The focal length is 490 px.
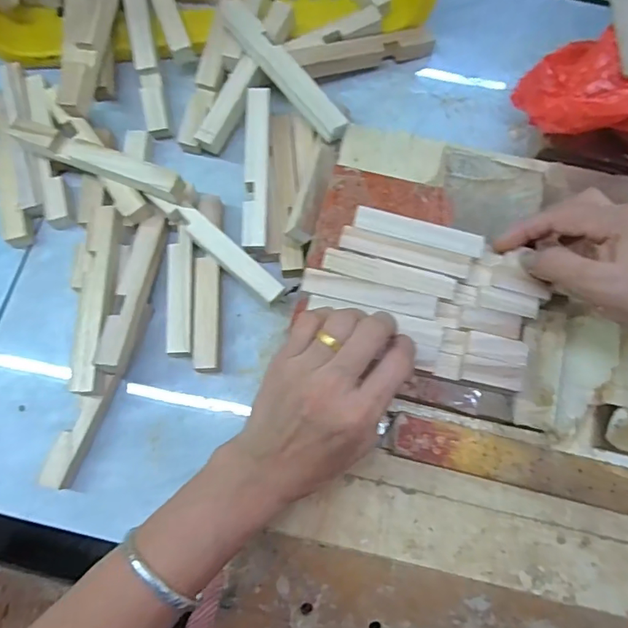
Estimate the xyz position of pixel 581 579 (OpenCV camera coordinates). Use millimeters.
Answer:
(178, 176, 319)

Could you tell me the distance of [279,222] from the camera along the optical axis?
415 mm

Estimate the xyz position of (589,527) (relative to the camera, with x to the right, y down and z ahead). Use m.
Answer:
(0.188, 0.145, 0.328)

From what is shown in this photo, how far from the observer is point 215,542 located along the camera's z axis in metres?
0.271

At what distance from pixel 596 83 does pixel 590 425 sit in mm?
244

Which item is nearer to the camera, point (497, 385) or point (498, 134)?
point (497, 385)

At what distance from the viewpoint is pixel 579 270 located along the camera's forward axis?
11.50 inches

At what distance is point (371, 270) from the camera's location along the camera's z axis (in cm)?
34.2

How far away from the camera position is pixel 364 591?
339 millimetres

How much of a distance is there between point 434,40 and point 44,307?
434 mm

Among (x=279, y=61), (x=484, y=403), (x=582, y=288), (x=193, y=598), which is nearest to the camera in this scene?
(x=193, y=598)

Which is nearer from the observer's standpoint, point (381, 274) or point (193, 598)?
point (193, 598)

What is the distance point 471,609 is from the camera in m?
0.334

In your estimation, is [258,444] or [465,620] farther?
[465,620]

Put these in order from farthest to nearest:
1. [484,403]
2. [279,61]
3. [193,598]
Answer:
[279,61], [484,403], [193,598]

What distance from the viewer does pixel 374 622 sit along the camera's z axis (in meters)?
0.335

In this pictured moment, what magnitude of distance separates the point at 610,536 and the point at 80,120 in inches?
20.51

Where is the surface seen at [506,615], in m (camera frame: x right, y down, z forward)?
(0.133, 0.208, 0.332)

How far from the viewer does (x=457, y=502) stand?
0.331 m

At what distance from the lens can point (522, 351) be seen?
1.054ft

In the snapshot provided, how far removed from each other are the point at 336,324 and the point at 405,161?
0.626ft

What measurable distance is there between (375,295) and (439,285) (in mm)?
45

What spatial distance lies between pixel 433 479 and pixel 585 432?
0.372 feet
